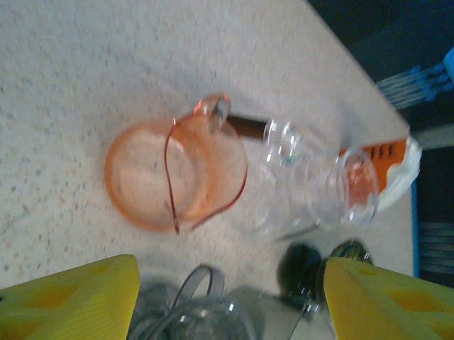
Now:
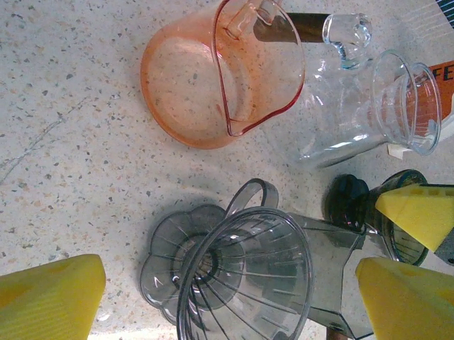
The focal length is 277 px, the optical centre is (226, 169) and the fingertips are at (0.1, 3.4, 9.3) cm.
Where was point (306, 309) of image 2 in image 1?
out of view
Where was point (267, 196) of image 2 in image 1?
[213, 284]
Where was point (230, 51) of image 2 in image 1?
[189, 142]
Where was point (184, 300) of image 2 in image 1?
out of view
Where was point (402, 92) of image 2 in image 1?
[337, 178]
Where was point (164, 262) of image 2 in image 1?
out of view
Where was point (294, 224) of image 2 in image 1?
[237, 310]
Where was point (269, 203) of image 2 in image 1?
[215, 291]
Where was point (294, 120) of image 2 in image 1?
[249, 196]
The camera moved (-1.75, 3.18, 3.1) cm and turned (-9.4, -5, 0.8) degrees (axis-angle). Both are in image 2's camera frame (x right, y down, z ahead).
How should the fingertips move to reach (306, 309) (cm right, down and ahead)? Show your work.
Same point in image 1: out of view, so can't triangulate
Depth by eye ≈ 20.3 cm
Right of the camera = (x - centre x) · depth / focal length = (306 - 226) · 20.3 / 277 = 5.9 cm
Down from the camera = (y - centre y) · depth / focal length = (309 - 169) · 20.3 / 277 = 10.3 cm
Offset = (right, down, depth) - fingertips = (5.9, 10.3, 20.3) - (0.1, 3.4, 9.3) = (5.8, 6.9, 11.0) cm
Would the fingertips close on that exact spot? no
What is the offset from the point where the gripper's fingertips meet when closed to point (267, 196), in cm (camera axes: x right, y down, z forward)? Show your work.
Same point in image 1: (213, 284)
Lens distortion: small
With the camera's turn undone = (213, 284) rotated by (9.4, 5, -0.8) degrees = (239, 234)
Parallax in y = 234 - 196 = 38 px
Pixels from centre = 234 - 169 = 65 px
Depth = (focal length · move down - pixels from centre · move ahead) / parallax = (277 · 3.18 - 65 · 3.1) / 38 = (880.86 - 201.5) / 38 = 679.36 / 38 = 17.9 cm
Right of the camera = (x - centre x) · depth / focal length = (267 - 226) · 17.9 / 277 = 2.6 cm
Down from the camera = (y - centre y) · depth / focal length = (196 - 169) · 17.9 / 277 = 1.7 cm
Offset = (right, down, depth) - fingertips = (2.6, 1.7, 17.9) - (0.1, 3.4, 9.3) = (2.5, -1.7, 8.6) cm
Would the fingertips close on that exact spot? no
